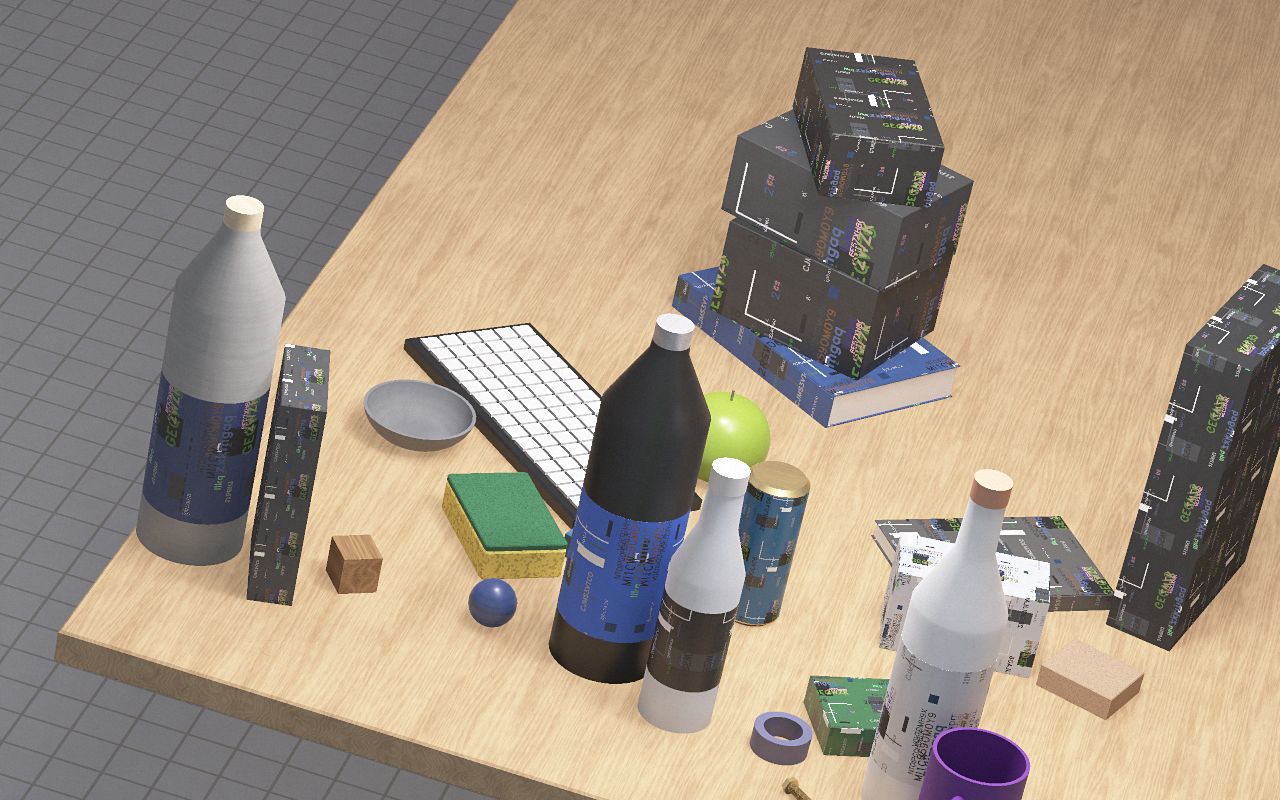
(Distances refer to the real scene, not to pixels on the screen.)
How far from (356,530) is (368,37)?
2259 mm

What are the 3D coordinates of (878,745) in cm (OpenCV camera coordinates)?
(18.6, 26.9, 360.6)

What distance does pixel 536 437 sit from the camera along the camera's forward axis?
398.7cm

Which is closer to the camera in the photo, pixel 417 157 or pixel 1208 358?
pixel 1208 358

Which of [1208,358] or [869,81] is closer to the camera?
[1208,358]

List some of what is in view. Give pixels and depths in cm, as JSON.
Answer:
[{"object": "block", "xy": [354, 564], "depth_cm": 373.7}, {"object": "keyboard", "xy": [522, 403], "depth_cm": 403.4}]

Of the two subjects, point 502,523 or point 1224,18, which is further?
point 1224,18

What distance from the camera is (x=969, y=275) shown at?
443.8cm

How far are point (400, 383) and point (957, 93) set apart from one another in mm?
992

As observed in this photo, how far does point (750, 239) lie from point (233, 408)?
661 mm

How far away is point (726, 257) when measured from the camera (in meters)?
4.18

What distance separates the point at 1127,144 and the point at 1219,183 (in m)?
0.11

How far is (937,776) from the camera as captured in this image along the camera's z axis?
350.6 centimetres

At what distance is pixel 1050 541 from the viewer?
4.00 m

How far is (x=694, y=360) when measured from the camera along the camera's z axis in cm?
419.2

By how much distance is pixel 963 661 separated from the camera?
3.54 m

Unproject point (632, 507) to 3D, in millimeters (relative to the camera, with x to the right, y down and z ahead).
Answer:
(-6, 84, 3627)

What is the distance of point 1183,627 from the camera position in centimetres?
392.9
